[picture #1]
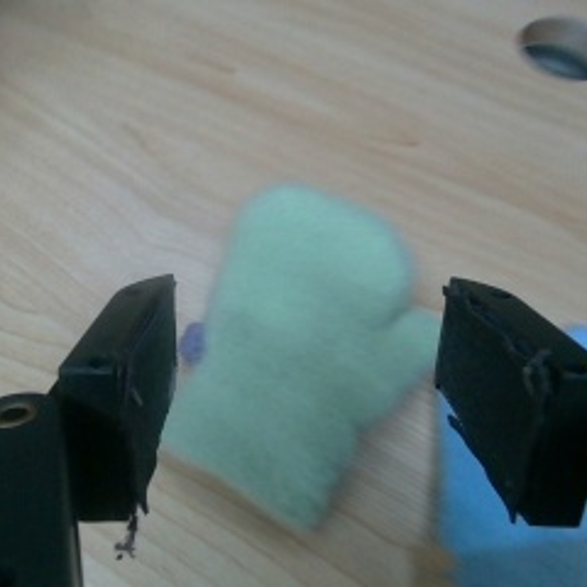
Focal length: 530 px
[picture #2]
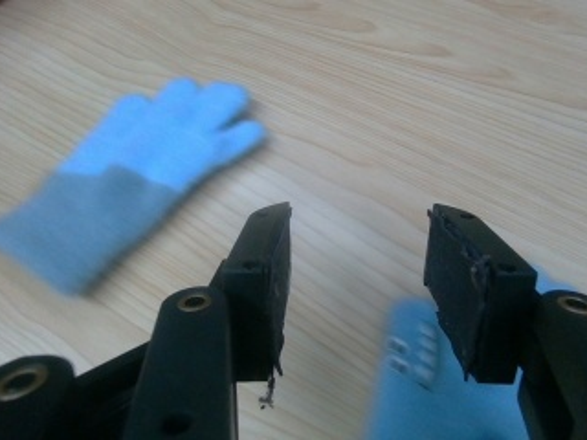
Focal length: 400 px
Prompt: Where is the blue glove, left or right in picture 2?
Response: left

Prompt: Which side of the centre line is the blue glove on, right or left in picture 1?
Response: right

